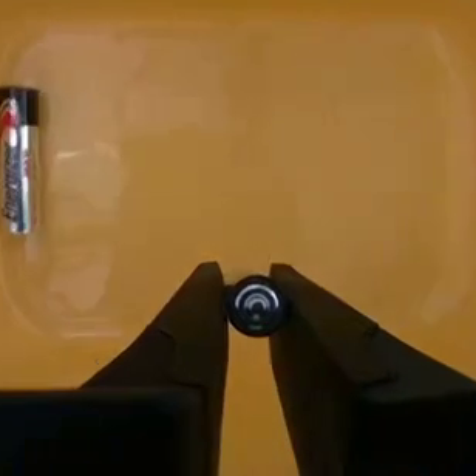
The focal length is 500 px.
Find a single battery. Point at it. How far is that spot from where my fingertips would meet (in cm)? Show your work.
Where the fingertips would meet: pixel (248, 290), depth ≈ 11.0 cm
Single battery: pixel (254, 306), depth ≈ 9.1 cm
Ahead = object depth - fingertip depth = 9.1 - 11.0 = -1.9 cm
Right of the fingertips ≈ -0.1 cm
Down from the fingertips ≈ 0.0 cm
Straight-line distance = √(ahead² + right² + down²) = √((-1.9)² + (-0.1)² + 0.0²) = 1.9 cm
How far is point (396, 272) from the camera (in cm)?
19.3
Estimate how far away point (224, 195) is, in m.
0.185
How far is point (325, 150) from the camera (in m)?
0.187
